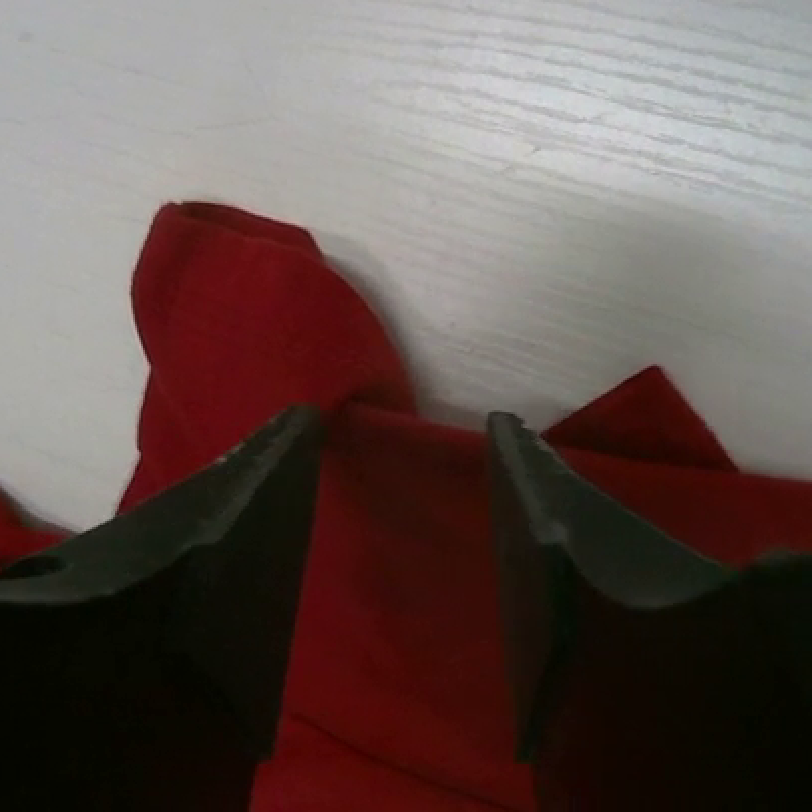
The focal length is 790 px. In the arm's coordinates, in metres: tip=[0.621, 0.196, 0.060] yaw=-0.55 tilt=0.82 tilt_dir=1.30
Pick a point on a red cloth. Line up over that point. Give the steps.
Red cloth: at (398, 722)
Spot straight below the gripper: (454, 394)
Offset right in the image ≈ -0.015 m
Offset up in the image ≈ -0.088 m
Image right, in the arm's axes = (cos(yaw), sin(yaw)) = (cos(-0.55), sin(-0.55)) = (0.853, -0.523)
Image up, in the arm's axes = (-sin(yaw), cos(yaw)) = (0.523, 0.853)
Move = offset right × image right + offset up × image up = -0.015 × (0.853, -0.523) + (-0.088) × (0.523, 0.853) = (-0.059, -0.067) m
Goal = tip + move = (0.621, 0.196) + (-0.059, -0.067) = (0.562, 0.129) m
Length of the move = √((-0.059)² + (-0.067)²) = 0.089 m
Already lined up (within 0.02 m)? 0.089 ≥ 0.02, so no
